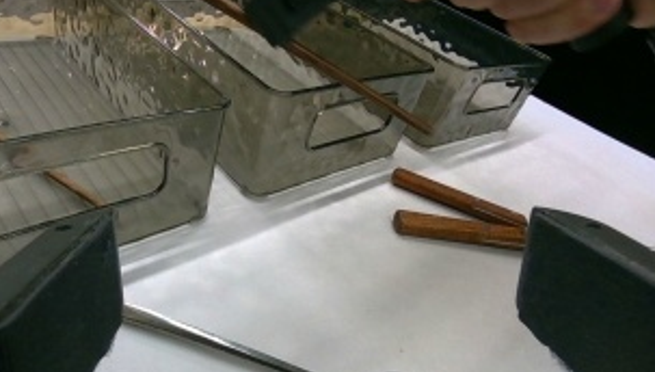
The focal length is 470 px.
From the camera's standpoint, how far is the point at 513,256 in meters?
0.327

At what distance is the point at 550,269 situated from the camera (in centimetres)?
9.5

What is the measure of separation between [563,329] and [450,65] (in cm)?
30.6

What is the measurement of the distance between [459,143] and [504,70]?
7.3cm

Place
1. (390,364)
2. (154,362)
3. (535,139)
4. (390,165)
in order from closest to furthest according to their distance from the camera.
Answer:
(154,362) < (390,364) < (390,165) < (535,139)

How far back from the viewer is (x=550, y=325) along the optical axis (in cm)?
9.6

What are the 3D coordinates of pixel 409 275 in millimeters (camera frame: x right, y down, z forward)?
(48, 53, 280)

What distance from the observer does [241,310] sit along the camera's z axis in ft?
0.738

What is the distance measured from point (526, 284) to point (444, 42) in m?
0.478

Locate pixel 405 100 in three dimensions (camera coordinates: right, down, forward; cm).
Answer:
(5.5, -6.1, 34.7)

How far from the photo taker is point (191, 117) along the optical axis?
0.213 metres

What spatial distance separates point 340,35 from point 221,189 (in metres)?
0.191

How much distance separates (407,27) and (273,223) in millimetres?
378

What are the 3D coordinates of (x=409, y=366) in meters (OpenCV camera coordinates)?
(0.039, 0.087, 0.228)

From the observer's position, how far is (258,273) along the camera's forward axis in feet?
0.809

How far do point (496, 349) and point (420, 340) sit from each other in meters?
0.043

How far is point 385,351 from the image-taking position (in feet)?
0.759

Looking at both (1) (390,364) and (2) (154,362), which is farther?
(1) (390,364)

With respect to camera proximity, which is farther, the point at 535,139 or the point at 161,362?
the point at 535,139

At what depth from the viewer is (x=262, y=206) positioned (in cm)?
29.2

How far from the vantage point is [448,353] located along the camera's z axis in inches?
9.51

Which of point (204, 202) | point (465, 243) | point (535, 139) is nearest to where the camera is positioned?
point (204, 202)

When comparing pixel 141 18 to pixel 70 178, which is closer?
pixel 70 178
